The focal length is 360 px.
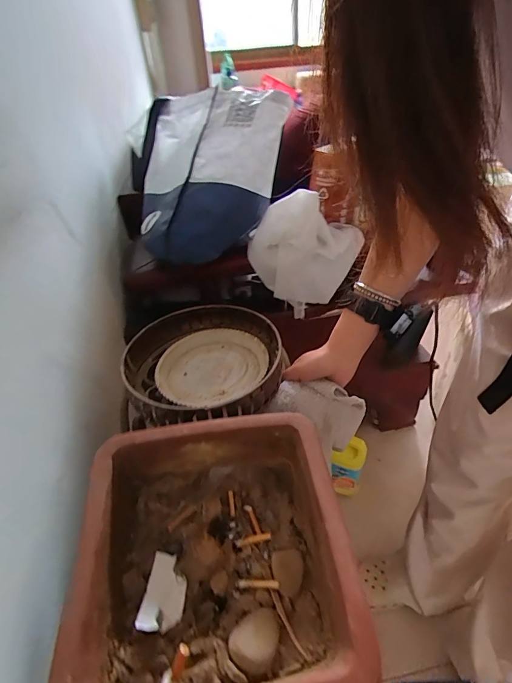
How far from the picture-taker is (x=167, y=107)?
795 millimetres

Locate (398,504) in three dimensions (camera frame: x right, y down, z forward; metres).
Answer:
(0.419, 0.482, 1.063)

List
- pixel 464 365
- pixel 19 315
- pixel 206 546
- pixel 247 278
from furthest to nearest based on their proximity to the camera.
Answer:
pixel 247 278 → pixel 464 365 → pixel 19 315 → pixel 206 546

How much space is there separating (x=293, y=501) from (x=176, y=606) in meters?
0.145

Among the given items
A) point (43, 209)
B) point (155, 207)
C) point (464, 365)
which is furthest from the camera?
point (155, 207)

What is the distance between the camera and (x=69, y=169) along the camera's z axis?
67.9 cm

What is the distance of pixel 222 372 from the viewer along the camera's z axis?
0.518 m

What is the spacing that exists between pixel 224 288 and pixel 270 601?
62.2 centimetres

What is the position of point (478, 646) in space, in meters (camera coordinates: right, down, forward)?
(0.390, 0.533, 0.630)

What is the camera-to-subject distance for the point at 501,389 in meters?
0.481

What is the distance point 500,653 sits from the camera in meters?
0.631

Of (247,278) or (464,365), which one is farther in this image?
(247,278)

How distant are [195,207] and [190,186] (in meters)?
0.044

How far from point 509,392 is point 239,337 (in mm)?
378

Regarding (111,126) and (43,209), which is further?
(111,126)

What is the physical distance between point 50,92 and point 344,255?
71.7 centimetres

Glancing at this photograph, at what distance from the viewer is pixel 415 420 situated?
1151 millimetres

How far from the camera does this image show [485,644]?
63.3 cm

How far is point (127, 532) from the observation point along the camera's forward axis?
14.75 inches

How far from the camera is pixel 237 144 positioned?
2.248ft

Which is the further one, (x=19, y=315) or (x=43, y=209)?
(x=43, y=209)

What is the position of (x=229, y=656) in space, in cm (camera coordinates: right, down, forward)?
(-2.2, 26.0, 29.7)

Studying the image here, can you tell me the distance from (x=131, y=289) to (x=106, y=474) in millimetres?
507
